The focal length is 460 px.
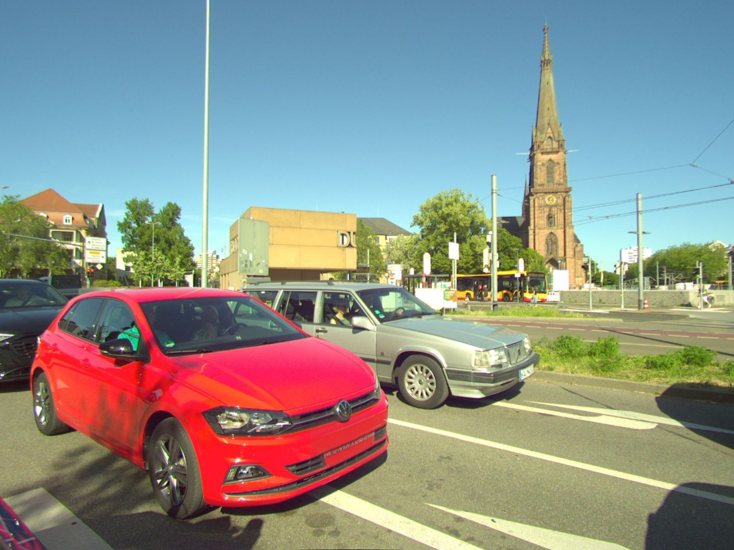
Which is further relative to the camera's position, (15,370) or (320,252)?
(320,252)

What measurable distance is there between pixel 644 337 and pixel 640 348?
2640mm

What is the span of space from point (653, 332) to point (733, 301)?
34.2 metres

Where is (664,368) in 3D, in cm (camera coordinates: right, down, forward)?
(469, 143, 740)

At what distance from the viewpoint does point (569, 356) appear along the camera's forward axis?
8.62 metres

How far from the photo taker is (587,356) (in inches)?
338

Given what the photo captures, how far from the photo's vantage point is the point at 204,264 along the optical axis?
14541mm

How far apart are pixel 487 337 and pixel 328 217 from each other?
111ft

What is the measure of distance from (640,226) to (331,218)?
874 inches

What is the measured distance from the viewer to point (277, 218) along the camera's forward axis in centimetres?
3664

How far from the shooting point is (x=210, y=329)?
458 centimetres

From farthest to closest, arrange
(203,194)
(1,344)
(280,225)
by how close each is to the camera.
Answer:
1. (280,225)
2. (203,194)
3. (1,344)

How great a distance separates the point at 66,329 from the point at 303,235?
3357cm

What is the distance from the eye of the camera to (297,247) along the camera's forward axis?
37253mm

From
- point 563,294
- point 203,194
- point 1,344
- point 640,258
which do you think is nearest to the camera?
point 1,344

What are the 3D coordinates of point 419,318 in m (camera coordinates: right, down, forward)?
(0.68, 0.56, 6.02)

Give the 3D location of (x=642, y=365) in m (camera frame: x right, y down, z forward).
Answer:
(4.68, 1.48, 7.95)

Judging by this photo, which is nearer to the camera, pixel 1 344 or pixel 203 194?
pixel 1 344

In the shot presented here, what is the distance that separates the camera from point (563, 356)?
8777 millimetres

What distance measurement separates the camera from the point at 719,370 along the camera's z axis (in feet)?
25.3

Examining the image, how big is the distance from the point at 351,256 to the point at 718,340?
2878 centimetres

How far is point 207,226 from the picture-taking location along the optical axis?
14646mm

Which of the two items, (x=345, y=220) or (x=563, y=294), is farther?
(x=563, y=294)
